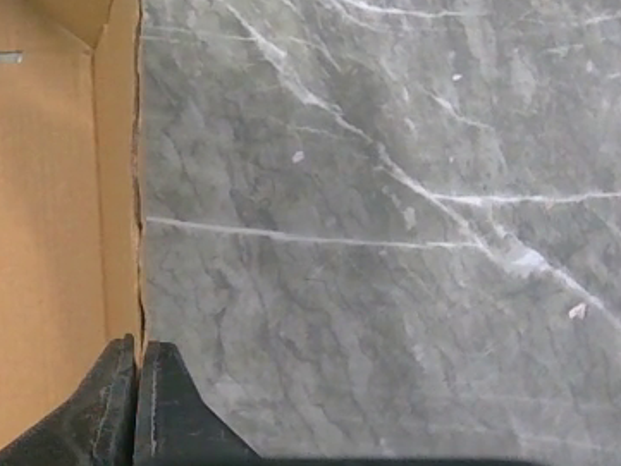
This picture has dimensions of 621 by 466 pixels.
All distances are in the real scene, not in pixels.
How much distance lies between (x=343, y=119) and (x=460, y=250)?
0.249ft

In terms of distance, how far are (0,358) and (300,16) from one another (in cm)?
19.0

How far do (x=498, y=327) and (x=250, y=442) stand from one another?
0.12 metres

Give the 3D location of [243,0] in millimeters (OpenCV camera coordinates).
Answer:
(-29, -97, 316)

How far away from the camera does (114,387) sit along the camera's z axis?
4.29 inches

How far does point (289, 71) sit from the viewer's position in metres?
0.32

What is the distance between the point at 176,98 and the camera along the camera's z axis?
311mm

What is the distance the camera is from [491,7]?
1.107ft

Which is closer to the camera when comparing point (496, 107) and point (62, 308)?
point (62, 308)

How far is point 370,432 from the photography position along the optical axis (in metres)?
0.33

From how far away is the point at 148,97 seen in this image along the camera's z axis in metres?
0.31

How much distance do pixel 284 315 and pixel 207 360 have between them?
0.04 meters

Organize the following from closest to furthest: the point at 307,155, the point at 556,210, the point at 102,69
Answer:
the point at 102,69
the point at 307,155
the point at 556,210

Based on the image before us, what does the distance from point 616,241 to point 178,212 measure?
19.1 cm

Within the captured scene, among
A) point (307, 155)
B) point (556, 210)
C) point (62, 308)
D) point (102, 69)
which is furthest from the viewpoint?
point (556, 210)

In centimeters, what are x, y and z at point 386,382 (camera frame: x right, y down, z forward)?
(3.1, 6.5, 33.3)

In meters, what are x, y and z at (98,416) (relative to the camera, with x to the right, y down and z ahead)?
(-0.028, 0.025, 0.096)

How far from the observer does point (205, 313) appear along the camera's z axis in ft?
1.04

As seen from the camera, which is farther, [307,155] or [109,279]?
[307,155]

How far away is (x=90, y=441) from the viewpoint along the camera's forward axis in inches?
3.42

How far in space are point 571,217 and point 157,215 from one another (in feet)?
0.59

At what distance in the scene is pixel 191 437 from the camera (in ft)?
0.30
